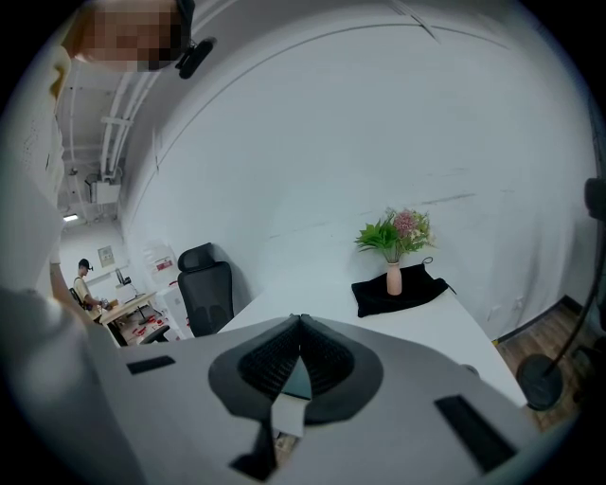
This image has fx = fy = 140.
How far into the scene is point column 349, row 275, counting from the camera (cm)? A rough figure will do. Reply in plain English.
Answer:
From the viewpoint of this photo, point column 349, row 275 is 64 centimetres away.
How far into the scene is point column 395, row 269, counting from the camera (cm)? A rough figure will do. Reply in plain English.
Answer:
From the viewpoint of this photo, point column 395, row 269 is 45 centimetres away.
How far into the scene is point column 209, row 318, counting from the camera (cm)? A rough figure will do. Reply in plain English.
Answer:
From the viewpoint of this photo, point column 209, row 318 is 82 centimetres away.
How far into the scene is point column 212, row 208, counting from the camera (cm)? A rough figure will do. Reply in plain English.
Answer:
From the viewpoint of this photo, point column 212, row 208 is 84 centimetres away.
